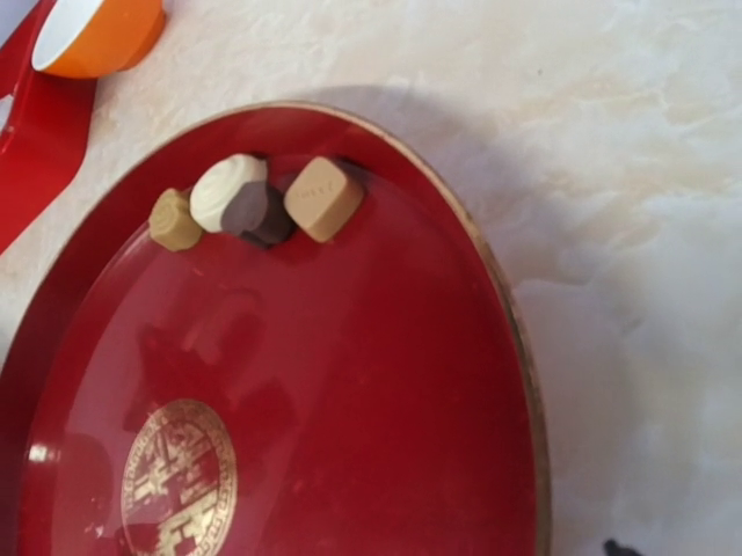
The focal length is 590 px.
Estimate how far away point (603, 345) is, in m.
0.143
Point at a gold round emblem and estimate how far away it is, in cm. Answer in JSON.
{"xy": [179, 489], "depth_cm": 21.0}
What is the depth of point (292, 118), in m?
0.214
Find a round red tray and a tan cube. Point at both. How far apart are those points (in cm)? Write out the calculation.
Round red tray: at (225, 396), depth: about 21.2 cm
Tan cube: at (322, 197), depth: about 20.3 cm
Offset across the image: about 8.0 cm
Depth offset = 21.2 - 20.3 = 0.9 cm
Straight-line distance = sqrt(offset across the image^2 + depth offset^2) = sqrt(8.0^2 + 0.9^2) = 8.1 cm
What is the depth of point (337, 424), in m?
0.178
